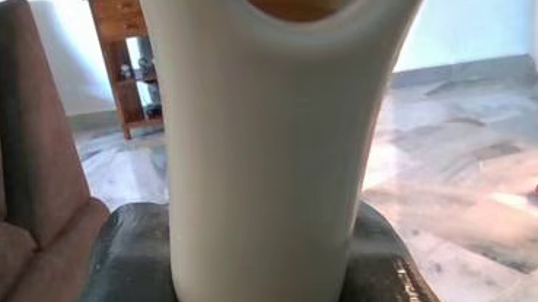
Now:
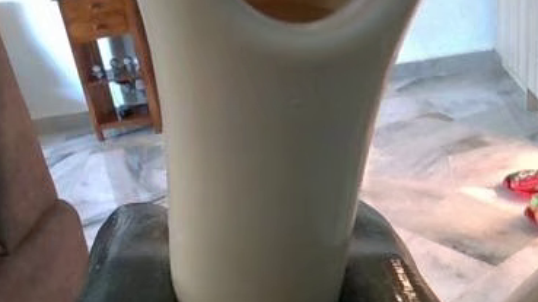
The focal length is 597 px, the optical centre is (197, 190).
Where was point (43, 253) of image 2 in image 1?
[76, 249]
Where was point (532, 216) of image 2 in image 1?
out of view
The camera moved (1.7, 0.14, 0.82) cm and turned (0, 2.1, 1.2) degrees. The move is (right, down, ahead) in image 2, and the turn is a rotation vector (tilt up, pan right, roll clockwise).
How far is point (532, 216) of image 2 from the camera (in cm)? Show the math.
Match in image 1: out of view, so can't triangulate
Depth ~ 149.2 cm
